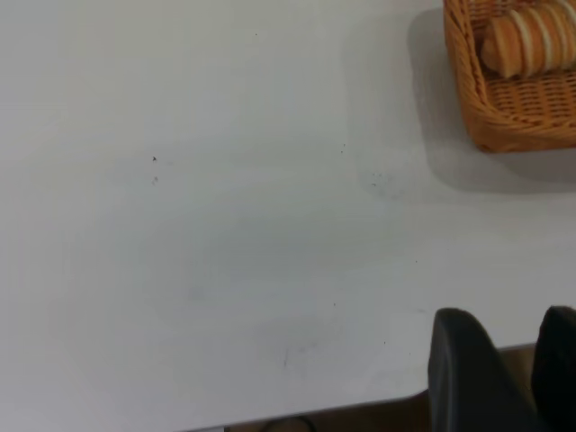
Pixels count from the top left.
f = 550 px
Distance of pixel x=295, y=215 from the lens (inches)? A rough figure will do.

18in.

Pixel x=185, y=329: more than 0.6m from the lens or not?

Nope.

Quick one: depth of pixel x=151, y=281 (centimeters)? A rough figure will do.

44cm.

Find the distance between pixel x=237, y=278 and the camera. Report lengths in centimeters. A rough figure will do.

44cm.

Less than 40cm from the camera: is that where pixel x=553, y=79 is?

Nope.

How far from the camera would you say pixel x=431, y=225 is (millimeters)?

452mm.

